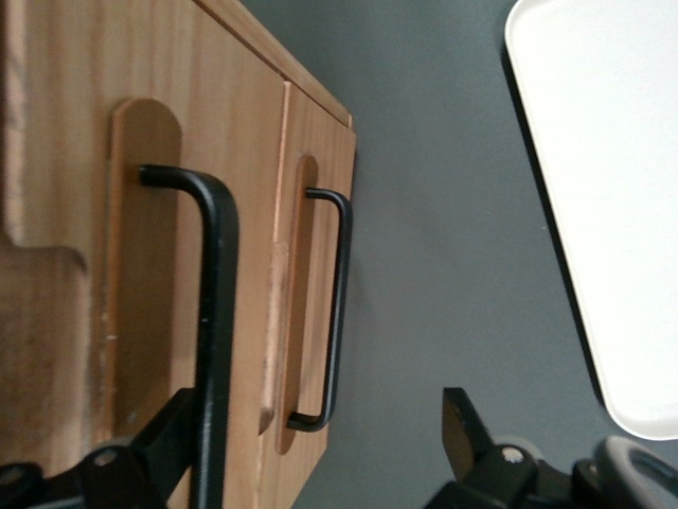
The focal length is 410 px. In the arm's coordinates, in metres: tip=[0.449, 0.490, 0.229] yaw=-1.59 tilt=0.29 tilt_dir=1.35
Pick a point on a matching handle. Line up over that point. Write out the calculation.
Matching handle: at (336, 309)
Spot straight below the gripper: (407, 291)
Offset right in the image ≈ -0.032 m
Offset up in the image ≈ 0.006 m, after correcting for the viewing angle (in raw pixels, the point is below the landing spot)
Image right, in the arm's axes = (cos(yaw), sin(yaw)) = (cos(-1.59), sin(-1.59)) = (-0.019, -1.000)
Image up, in the arm's axes = (-sin(yaw), cos(yaw)) = (1.000, -0.019)
Move = offset right * image right + offset up * image up = -0.032 * (-0.019, -1.000) + 0.006 * (1.000, -0.019) = (0.007, 0.032) m
New position = tip + move = (0.449, 0.490) + (0.007, 0.032) = (0.456, 0.522) m
Length of the move = sqrt(0.007^2 + 0.032^2) = 0.033 m
Already lined up (within 0.02 m)? 0.033 >= 0.02, so no
